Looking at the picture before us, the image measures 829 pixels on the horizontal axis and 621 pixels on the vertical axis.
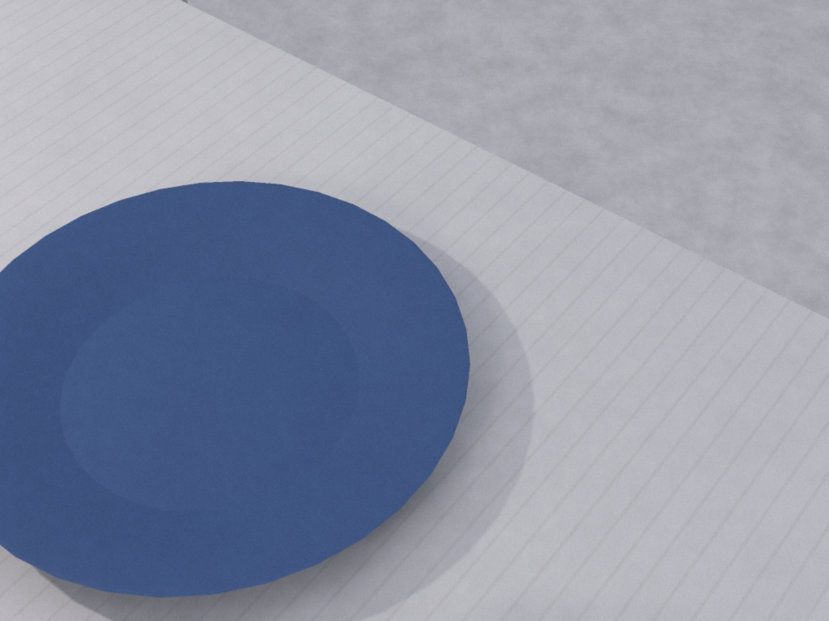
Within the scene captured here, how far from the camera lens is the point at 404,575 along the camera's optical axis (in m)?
0.525

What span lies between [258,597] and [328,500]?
0.052 m

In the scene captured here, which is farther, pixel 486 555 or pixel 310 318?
pixel 310 318

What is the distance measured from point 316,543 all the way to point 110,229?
229mm

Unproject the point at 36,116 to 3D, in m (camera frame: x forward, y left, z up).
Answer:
(0.740, 0.233, 0.120)

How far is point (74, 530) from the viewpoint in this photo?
52.6cm

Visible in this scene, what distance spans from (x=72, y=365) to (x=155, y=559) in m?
0.133

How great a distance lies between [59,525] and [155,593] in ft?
0.206

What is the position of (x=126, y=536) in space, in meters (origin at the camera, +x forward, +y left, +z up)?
(0.527, 0.126, -0.099)

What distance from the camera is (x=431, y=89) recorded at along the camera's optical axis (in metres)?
2.254

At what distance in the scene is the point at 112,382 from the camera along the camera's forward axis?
1.949 feet

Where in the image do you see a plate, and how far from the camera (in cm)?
(218, 387), 59.1 cm

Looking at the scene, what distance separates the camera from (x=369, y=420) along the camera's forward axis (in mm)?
573

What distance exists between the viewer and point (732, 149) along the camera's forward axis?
213.1 cm

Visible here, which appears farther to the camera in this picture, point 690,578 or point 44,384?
point 44,384

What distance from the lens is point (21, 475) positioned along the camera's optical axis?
0.547 m

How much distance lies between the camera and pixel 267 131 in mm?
728

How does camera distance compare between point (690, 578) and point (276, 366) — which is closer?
point (690, 578)
